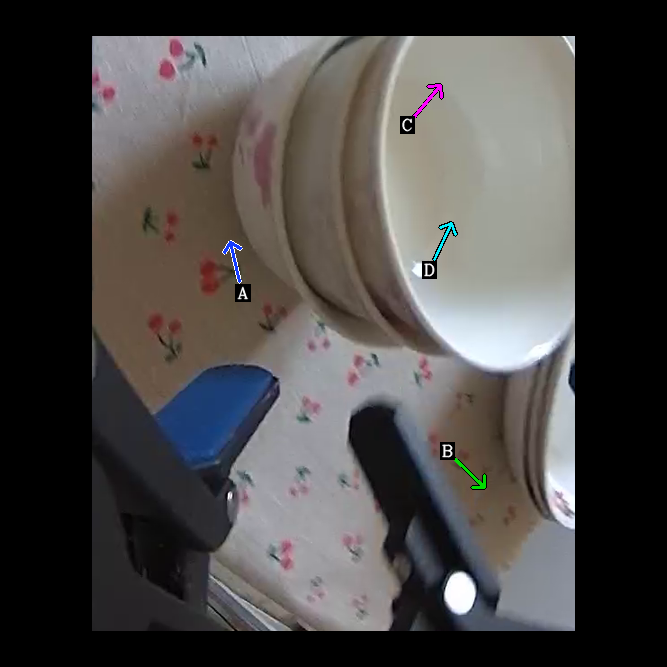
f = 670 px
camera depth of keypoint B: 37.9 cm
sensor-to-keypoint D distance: 22.6 cm
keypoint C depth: 20.7 cm
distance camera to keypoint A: 23.2 cm
